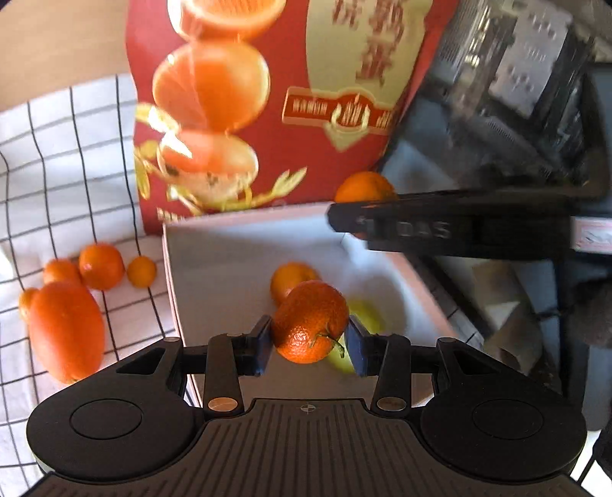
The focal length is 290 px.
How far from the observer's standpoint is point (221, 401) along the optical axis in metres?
0.061

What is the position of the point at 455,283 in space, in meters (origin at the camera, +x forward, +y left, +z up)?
(0.286, -0.165, -0.034)

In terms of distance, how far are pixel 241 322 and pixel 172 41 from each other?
22.8cm

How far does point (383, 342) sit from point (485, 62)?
384 millimetres

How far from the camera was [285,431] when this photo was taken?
0.171 ft

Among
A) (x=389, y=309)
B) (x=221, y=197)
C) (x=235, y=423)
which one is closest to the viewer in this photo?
(x=235, y=423)

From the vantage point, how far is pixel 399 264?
0.842 feet

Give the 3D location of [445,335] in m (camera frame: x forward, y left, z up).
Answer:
(0.214, -0.118, -0.070)

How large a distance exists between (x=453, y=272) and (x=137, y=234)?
1.136 ft

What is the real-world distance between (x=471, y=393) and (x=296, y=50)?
21.0cm

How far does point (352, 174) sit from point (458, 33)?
0.871 feet

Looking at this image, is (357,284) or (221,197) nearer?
(221,197)

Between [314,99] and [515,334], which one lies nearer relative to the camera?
[314,99]

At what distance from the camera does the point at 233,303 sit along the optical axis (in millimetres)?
246

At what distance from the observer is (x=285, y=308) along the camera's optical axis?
0.415 ft

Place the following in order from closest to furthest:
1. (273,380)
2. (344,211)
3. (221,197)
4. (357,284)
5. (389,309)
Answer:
1. (344,211)
2. (273,380)
3. (221,197)
4. (389,309)
5. (357,284)

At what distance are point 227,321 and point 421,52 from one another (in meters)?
0.300

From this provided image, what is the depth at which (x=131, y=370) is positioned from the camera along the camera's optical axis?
0.227ft

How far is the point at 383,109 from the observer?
0.224 m

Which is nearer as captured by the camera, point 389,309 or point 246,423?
point 246,423

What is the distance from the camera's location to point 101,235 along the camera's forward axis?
0.766 ft

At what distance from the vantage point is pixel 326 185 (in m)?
0.264

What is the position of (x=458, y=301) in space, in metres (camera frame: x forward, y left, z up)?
(0.282, -0.169, -0.055)
